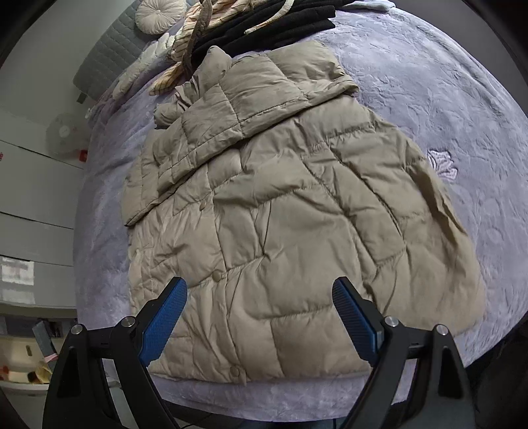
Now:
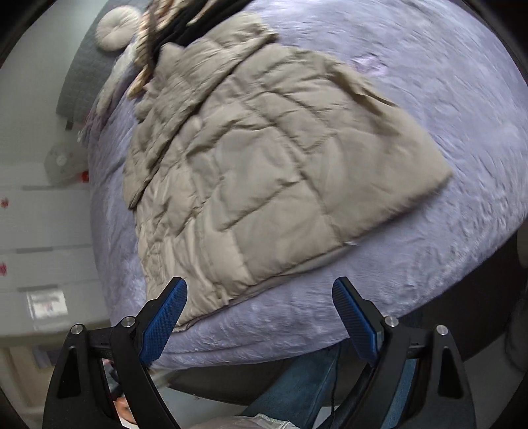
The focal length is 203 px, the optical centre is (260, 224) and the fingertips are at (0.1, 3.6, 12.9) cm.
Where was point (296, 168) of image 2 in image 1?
[362, 279]
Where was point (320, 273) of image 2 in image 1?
[353, 378]
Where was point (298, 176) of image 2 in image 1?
[363, 288]
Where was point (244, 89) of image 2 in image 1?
[309, 145]
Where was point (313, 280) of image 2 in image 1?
[346, 383]
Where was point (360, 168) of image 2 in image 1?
[423, 298]
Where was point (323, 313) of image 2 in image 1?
[343, 405]
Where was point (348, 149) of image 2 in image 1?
[418, 275]
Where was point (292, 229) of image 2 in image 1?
[347, 346]
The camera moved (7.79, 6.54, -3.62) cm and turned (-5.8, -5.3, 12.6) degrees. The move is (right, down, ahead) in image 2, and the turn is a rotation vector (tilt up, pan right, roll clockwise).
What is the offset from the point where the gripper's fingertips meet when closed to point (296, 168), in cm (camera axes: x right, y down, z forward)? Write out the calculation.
Match in image 1: (362, 279)
Lens distortion: too large to triangulate
Depth by eye ≈ 18.7 cm
Right of the camera ≈ 3.4 cm
Down from the camera ≈ -5.4 cm
From the fingertips = (right, down, depth) − fingertips = (3.4, -5.4, 18.7) − (0.1, 3.6, 12.9) = (3.3, -9.0, 5.8) cm
If I closed now, would that point be between the fingertips? no
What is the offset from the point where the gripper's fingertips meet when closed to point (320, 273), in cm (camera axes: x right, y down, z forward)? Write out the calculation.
Match in image 1: (353, 378)
Lens distortion: too large to triangulate
Depth by eye ≈ 18.0 cm
Right of the camera ≈ 5.6 cm
Down from the camera ≈ 4.6 cm
From the fingertips = (right, down, depth) − fingertips = (5.6, 4.6, 18.0) − (0.1, 3.6, 12.9) = (5.5, 1.0, 5.1) cm
If I closed now, would that point be between the fingertips? no
